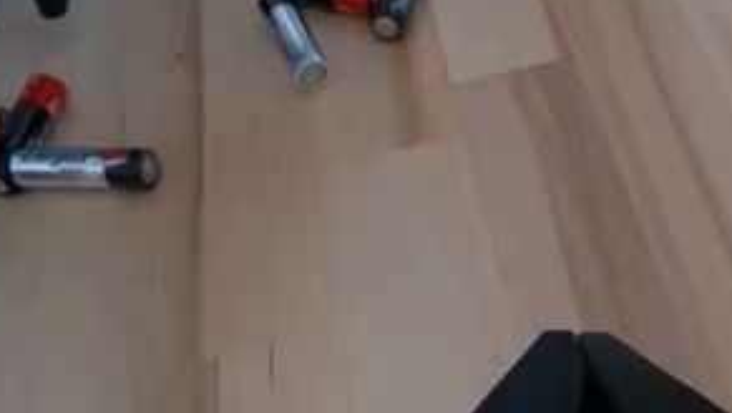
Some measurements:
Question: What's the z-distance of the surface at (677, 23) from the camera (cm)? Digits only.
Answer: 29.3

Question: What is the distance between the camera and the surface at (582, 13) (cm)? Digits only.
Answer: 30.7

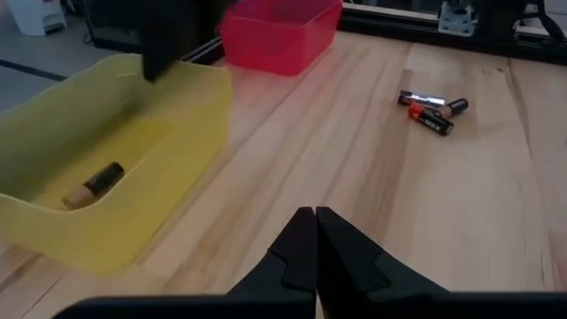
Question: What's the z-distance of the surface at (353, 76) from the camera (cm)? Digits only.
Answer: 45.4

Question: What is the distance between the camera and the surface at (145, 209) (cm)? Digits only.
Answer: 22.0

